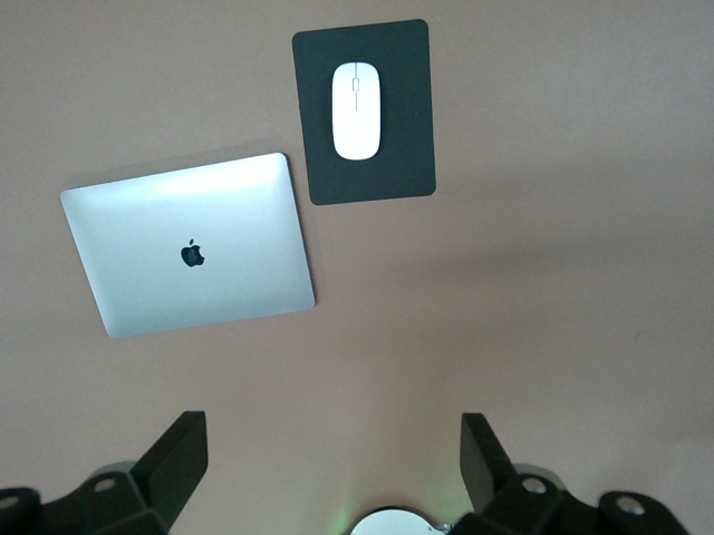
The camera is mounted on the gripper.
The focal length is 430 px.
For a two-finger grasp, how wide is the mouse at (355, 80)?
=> 5.6 centimeters wide.
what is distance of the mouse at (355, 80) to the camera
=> It's about 50.7 centimeters away.
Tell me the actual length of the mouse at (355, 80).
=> I'd say 11.1 centimeters.
